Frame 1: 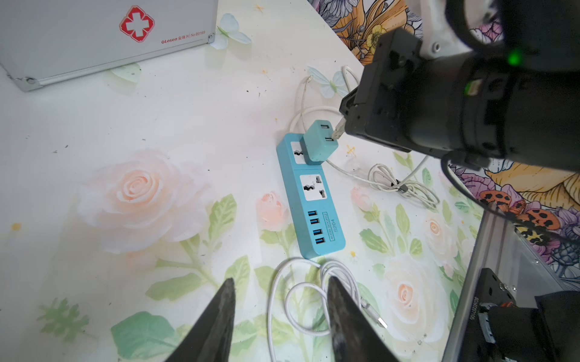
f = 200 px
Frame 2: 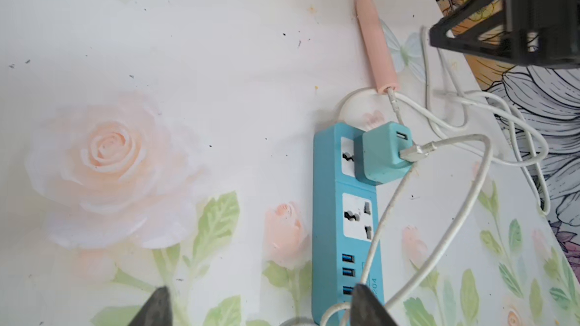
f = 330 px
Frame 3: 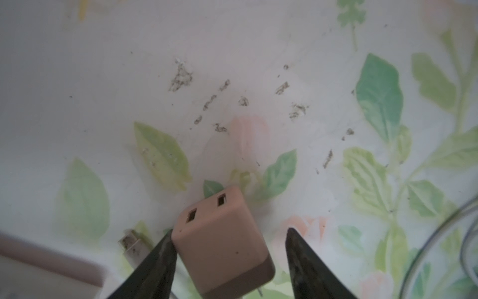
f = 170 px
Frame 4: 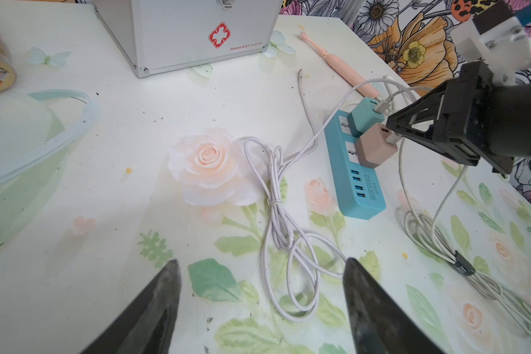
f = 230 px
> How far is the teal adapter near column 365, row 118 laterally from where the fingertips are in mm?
Should be 144 mm right.
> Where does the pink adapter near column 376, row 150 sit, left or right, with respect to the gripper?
I'd say right.
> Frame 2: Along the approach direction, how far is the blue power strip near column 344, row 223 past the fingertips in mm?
That'd be 148 mm.
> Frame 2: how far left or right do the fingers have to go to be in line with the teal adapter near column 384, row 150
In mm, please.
About 101 mm right, I think.
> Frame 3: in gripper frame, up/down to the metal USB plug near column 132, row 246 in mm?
Approximately 10 mm down.
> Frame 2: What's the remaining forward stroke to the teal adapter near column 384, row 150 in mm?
175 mm from the fingertips.
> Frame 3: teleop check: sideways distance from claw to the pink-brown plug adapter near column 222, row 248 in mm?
6 mm left, roughly.
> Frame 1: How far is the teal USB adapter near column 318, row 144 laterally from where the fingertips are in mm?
44 mm right to line up with the teal USB adapter near column 318, row 144.
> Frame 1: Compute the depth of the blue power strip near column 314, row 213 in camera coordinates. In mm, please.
Looks like 260 mm.
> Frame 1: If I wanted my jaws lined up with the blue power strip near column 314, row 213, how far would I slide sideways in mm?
39 mm right, approximately.
